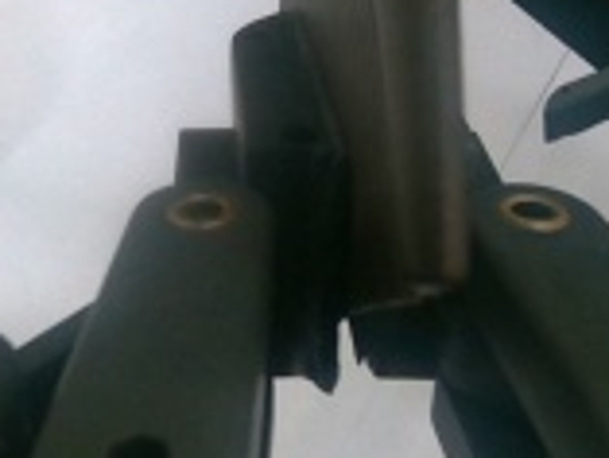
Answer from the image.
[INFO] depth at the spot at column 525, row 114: 19.5 in
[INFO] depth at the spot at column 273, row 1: 17.1 in
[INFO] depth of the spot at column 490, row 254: 3.1 in
